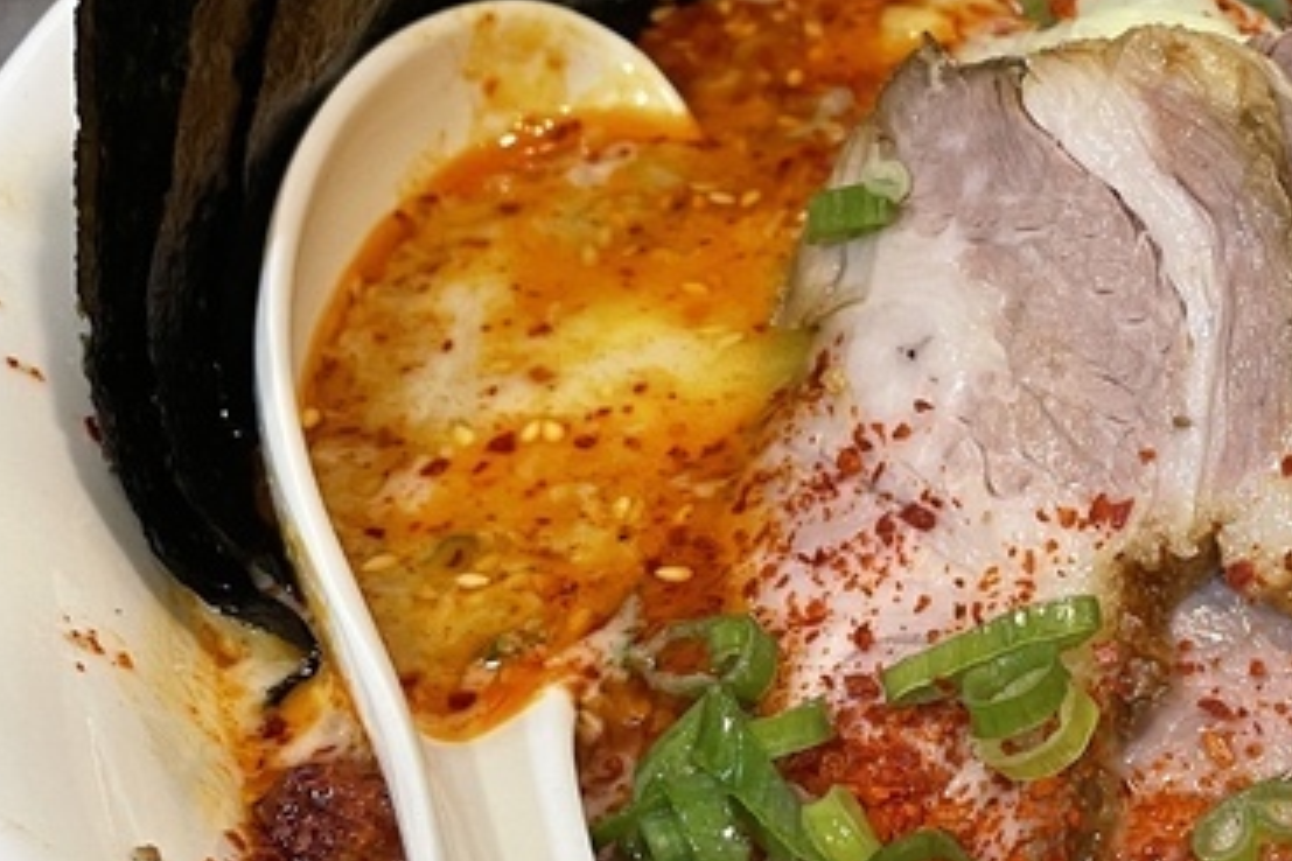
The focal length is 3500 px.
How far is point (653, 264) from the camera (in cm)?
36.4
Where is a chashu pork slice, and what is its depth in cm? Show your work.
Pixel: (1041, 404)
Edges: (884, 834), (1178, 36)
Size in pixels = sqrt((1178 - 884)**2 + (834 - 36)**2) = 850 px
True size ~ 7.8 cm
Distance = focal length * true size / size in pixels = 3500 * 7.8 / 850 = 32.1 cm
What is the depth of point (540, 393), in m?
0.347
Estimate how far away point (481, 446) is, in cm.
34.2
